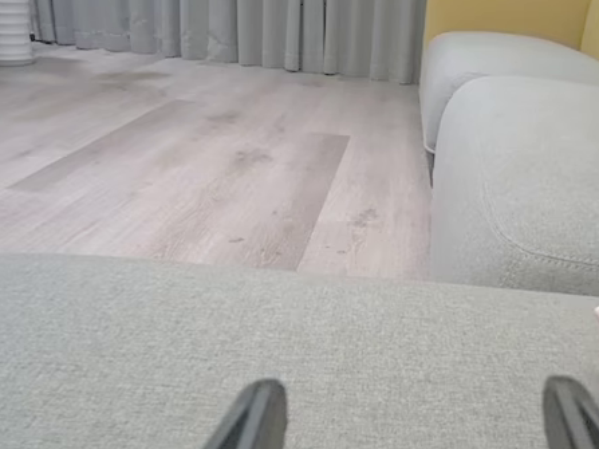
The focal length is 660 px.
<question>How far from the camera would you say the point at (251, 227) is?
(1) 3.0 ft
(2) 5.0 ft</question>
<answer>(2)</answer>
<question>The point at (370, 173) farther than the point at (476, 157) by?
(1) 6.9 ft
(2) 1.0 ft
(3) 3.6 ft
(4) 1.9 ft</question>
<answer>(3)</answer>
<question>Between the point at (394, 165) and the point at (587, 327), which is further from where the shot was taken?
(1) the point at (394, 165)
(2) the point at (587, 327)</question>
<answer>(1)</answer>
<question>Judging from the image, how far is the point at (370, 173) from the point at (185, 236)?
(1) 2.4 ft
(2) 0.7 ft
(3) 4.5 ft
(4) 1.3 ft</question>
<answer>(1)</answer>
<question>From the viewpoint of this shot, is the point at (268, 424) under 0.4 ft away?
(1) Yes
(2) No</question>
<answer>(1)</answer>
